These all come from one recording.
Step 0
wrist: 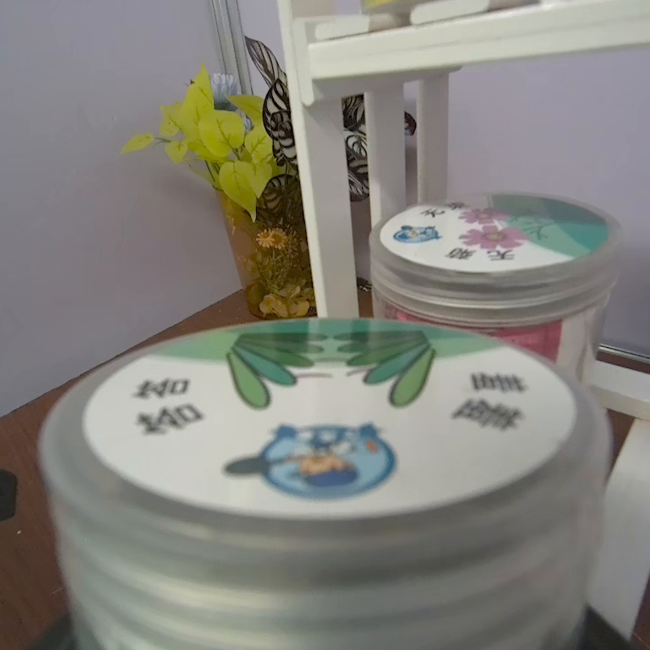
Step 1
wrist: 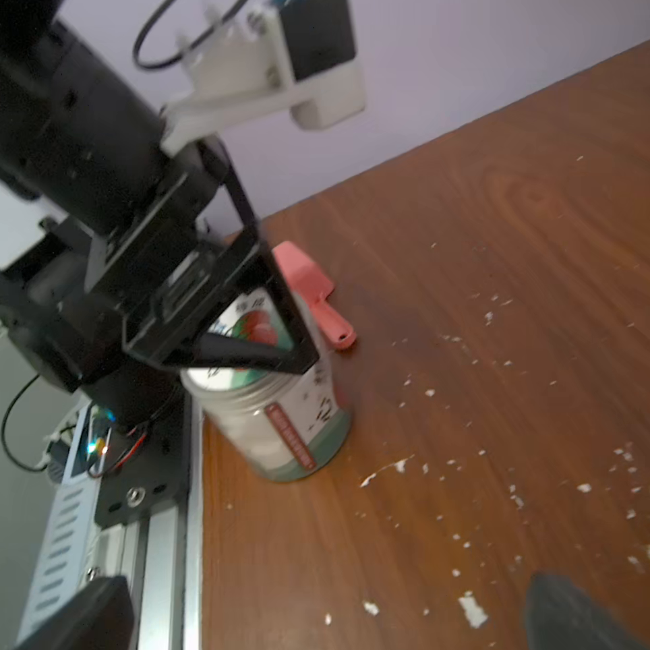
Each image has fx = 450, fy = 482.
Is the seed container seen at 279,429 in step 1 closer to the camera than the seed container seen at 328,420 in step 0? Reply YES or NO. NO
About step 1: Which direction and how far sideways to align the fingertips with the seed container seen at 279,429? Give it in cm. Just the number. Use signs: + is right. -2.6
